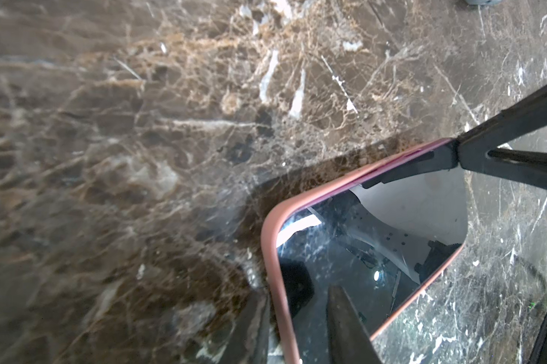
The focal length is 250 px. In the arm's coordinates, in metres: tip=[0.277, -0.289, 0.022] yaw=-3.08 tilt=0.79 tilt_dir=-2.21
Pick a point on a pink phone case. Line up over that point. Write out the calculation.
Pink phone case: at (272, 246)
Going straight down, the gripper lands at: (295, 305)
Gap right in the image ~ -0.012 m
Gap up in the image ~ 0.022 m
Image right, in the arm's axes = (cos(yaw), sin(yaw)) = (cos(-3.08), sin(-3.08)) = (-0.998, -0.062)
Image up, in the arm's axes = (-sin(yaw), cos(yaw)) = (0.062, -0.998)
Move = gap right * image right + gap up * image up = -0.012 * (-0.998, -0.062) + 0.022 * (0.062, -0.998) = (0.013, -0.021) m
New position = tip + move = (0.277, -0.289) + (0.013, -0.021) = (0.290, -0.310) m
Distance to move = sqrt(0.013**2 + (-0.021)**2) = 0.025 m
Lined up before the move (within 0.02 m)? 0.025 >= 0.02, so no
